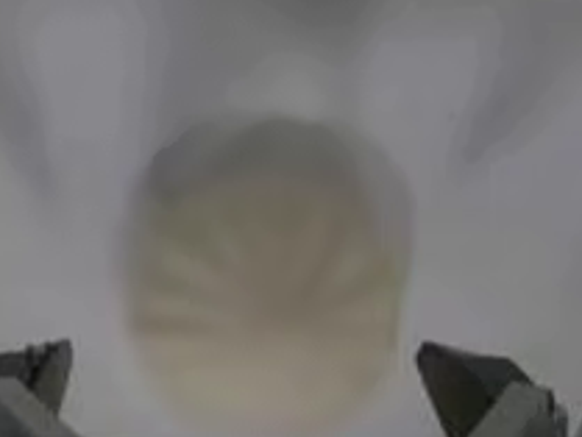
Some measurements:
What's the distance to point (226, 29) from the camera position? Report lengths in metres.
It's 0.268 m away.
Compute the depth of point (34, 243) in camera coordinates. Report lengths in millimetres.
Depth: 266 mm.
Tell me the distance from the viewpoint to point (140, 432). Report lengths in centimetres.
28.2 cm or so.
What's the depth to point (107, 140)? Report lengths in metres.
Somewhere near 0.266 m.
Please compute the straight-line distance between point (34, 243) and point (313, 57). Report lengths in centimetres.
Approximately 10.1 cm.
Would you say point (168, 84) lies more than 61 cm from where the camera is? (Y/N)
N.
